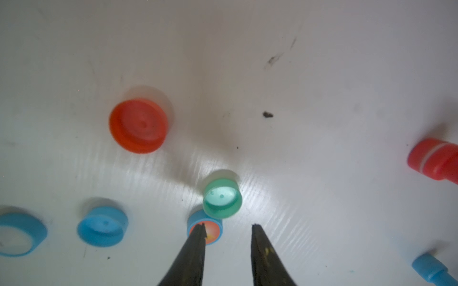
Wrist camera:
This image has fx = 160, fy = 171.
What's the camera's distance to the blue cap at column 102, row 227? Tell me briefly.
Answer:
Maybe 4.2in.
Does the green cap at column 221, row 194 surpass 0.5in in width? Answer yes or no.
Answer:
Yes.
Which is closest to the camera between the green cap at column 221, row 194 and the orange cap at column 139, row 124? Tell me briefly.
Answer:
Going with the orange cap.
